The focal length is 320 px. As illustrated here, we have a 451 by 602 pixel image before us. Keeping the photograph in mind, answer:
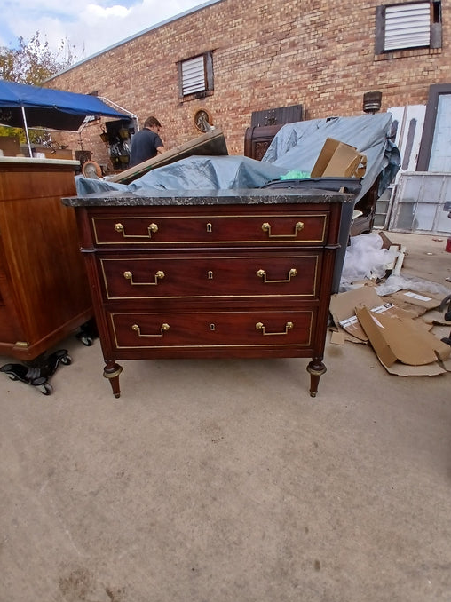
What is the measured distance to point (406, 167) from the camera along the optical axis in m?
5.90

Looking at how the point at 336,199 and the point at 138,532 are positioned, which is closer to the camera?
the point at 138,532

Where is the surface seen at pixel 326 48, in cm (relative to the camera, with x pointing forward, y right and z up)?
(605, 192, 480)

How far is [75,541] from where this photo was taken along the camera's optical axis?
1064 mm

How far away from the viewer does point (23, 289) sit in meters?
1.71

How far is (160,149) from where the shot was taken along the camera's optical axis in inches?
174

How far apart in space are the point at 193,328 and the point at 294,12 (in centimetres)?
752

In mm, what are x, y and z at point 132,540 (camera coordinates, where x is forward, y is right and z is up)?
(1062, -314, -810)

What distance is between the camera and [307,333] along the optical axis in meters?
1.58

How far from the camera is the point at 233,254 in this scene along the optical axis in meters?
1.44

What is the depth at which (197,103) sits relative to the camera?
808cm

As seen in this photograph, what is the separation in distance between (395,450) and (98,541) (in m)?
1.22

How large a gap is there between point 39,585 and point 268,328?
1.23 metres

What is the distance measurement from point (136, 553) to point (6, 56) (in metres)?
19.4

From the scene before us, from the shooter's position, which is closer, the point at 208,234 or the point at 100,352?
the point at 208,234

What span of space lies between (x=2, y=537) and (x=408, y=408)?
1.81m

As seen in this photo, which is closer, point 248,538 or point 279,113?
point 248,538

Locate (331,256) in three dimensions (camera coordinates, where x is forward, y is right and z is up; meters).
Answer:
(1.41, 0.47, 0.20)

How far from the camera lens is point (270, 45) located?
6625 mm

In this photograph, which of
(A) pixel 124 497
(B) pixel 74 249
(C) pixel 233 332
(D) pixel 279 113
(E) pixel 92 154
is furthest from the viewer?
(E) pixel 92 154

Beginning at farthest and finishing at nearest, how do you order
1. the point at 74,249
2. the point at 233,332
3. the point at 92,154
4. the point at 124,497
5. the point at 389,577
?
the point at 92,154 > the point at 74,249 > the point at 233,332 > the point at 124,497 > the point at 389,577

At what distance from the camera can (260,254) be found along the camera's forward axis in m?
1.43

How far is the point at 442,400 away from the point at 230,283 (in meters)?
1.30
